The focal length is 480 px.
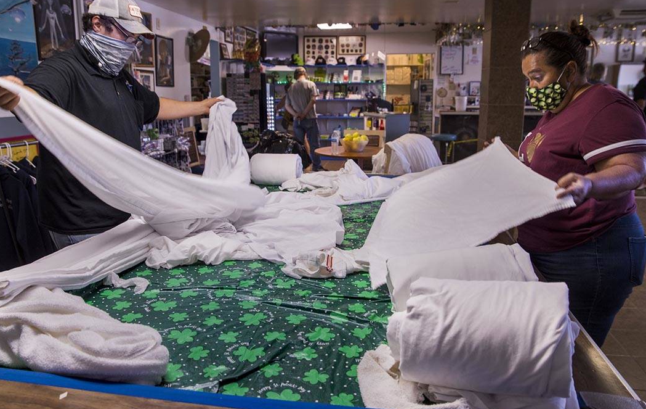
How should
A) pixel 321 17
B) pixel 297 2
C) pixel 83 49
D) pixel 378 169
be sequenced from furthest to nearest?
pixel 321 17 → pixel 297 2 → pixel 378 169 → pixel 83 49

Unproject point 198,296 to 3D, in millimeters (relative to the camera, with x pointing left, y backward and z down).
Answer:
(467, -1809, 344)

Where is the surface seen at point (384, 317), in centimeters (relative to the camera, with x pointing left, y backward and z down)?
(-21, -164, 38)

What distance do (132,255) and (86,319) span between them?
822mm

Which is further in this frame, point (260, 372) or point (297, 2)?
point (297, 2)

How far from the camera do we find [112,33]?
2.37m

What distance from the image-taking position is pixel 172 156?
576 cm

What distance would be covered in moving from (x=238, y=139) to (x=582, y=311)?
2171 mm

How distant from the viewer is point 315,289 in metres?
1.88

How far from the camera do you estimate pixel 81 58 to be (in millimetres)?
2265

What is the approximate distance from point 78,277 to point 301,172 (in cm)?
259

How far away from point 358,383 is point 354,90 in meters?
9.67

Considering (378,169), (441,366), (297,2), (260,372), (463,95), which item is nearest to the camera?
(441,366)

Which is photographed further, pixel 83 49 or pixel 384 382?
pixel 83 49

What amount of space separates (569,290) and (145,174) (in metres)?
1.77

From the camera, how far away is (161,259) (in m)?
2.13

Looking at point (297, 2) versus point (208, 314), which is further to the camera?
point (297, 2)

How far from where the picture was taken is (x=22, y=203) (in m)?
2.67

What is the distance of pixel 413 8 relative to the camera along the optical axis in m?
6.47

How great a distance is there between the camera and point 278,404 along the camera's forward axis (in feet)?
3.54

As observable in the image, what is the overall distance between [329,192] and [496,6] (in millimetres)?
2879

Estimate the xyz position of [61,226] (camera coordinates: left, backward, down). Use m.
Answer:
(1.22, -2.23, 0.10)

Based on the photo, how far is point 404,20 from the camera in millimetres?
7603
